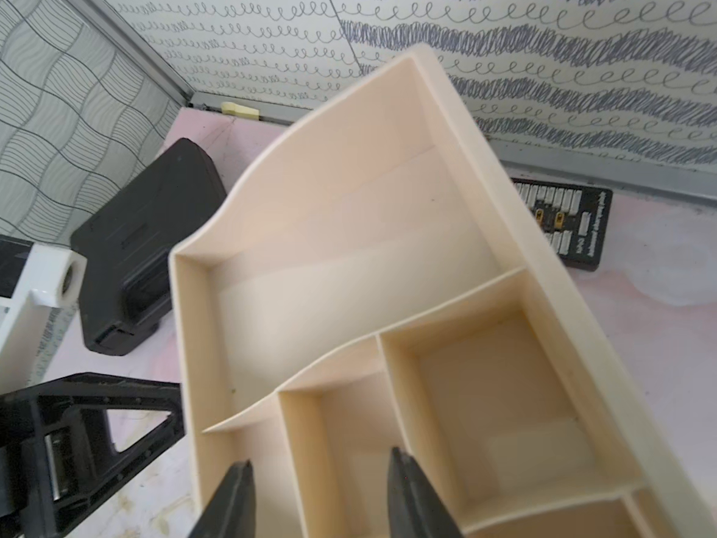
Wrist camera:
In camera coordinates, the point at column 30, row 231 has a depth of 21.4 inches.
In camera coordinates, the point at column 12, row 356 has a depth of 7.9 inches.
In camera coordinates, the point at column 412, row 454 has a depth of 4.8 inches.
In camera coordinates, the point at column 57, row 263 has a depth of 8.3 inches.
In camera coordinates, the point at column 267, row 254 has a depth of 8.4 inches.
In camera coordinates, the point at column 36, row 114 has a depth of 20.1 inches.
